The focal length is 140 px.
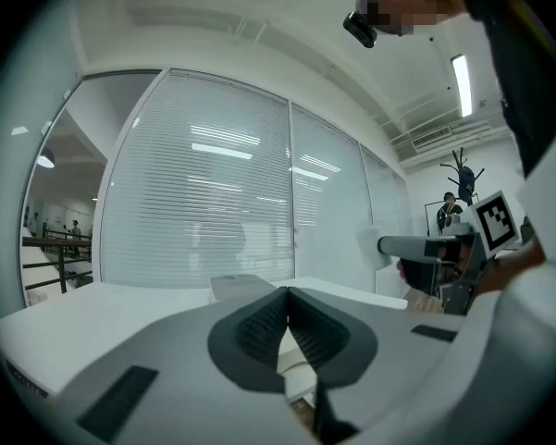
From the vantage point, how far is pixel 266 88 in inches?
36.47

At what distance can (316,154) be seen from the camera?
3.599 ft

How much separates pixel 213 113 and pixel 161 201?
25.64 inches

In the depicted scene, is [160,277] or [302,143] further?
[302,143]

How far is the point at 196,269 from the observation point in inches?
24.42

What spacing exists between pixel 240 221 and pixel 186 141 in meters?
0.569

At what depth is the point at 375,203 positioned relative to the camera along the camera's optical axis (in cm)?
147.2

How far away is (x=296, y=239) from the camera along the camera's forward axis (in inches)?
34.94

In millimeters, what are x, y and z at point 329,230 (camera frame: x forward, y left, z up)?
(1045, -403, -67)

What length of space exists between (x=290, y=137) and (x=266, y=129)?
200mm

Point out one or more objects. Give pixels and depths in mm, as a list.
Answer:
- grey lid (239,284): 451 mm

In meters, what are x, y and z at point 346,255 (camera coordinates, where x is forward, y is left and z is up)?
(1.106, -0.584, -0.290)

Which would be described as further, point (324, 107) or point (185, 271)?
point (324, 107)

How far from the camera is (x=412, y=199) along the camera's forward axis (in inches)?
94.61

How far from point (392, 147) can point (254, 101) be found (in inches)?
131.34

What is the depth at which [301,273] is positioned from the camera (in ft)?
2.868

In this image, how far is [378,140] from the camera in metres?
1.990

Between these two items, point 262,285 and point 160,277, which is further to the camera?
point 160,277
